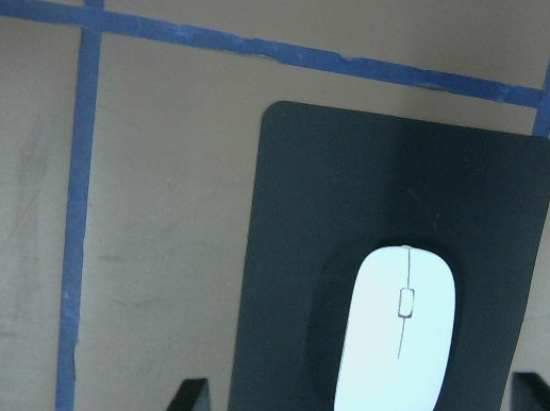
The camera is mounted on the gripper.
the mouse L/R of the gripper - Right
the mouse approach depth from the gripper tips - 11.2 cm
